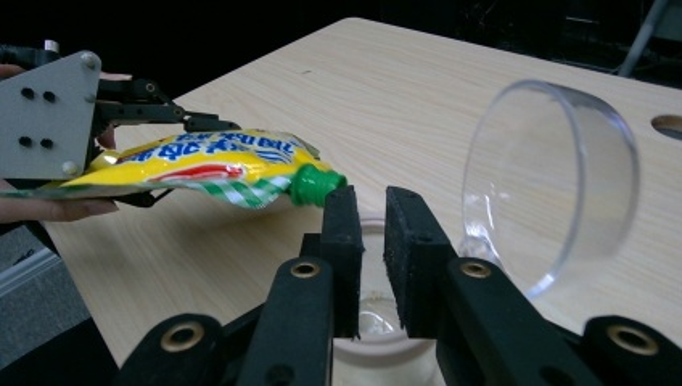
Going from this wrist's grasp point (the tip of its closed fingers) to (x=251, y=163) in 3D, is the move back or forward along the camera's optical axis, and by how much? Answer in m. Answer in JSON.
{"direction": "forward", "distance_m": 0.050}

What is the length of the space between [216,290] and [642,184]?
0.39m

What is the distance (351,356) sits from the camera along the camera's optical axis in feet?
0.47

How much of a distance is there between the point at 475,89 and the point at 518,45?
1.55 meters

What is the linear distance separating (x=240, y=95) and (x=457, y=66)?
317 millimetres

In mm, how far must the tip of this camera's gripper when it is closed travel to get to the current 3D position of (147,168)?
115

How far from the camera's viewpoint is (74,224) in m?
0.35

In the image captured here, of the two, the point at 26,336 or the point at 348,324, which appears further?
the point at 26,336

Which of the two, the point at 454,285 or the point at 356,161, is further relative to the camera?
the point at 356,161

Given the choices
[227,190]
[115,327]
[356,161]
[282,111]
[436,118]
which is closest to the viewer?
[227,190]

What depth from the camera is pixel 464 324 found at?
63 millimetres

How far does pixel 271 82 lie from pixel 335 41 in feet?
0.55

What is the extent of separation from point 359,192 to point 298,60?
325 mm

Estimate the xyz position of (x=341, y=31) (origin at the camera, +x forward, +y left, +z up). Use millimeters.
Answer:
(641, -2, 296)

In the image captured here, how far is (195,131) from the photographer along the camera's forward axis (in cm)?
24.4

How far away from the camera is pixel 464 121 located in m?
0.41

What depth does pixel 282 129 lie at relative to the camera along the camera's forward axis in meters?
0.43

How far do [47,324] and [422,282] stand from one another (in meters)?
1.25

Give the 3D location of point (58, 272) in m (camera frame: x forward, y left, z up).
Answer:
(1.067, 0.867, -0.246)

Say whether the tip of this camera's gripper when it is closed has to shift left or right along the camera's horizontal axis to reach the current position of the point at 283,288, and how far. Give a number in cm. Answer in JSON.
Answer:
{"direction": "left", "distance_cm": 1.9}

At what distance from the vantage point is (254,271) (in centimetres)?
29.0

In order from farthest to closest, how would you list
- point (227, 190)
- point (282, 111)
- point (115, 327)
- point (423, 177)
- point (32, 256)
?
point (32, 256), point (282, 111), point (423, 177), point (115, 327), point (227, 190)

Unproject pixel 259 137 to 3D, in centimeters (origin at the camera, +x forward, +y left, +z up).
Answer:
(19.5, 4.5, 3.1)

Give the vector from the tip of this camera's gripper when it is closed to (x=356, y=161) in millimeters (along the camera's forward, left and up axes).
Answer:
(264, -8, 40)

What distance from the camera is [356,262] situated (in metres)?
0.08

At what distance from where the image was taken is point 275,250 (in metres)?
0.30

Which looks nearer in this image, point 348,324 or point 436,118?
point 348,324
